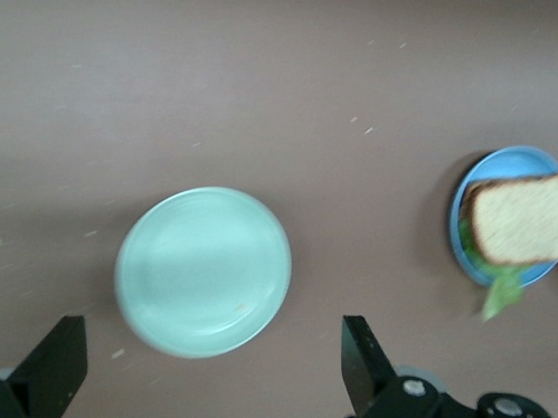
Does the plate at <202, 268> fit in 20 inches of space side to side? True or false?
true
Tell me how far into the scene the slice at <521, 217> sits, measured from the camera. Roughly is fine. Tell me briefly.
Around 23 inches.
